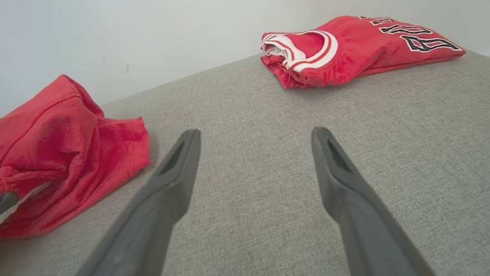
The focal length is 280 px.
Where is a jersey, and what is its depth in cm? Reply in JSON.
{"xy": [357, 46], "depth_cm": 30.7}
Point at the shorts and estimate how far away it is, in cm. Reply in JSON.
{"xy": [45, 154], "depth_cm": 21.2}
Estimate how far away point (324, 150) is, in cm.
9.5
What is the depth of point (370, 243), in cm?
6.6
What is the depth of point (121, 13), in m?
0.518
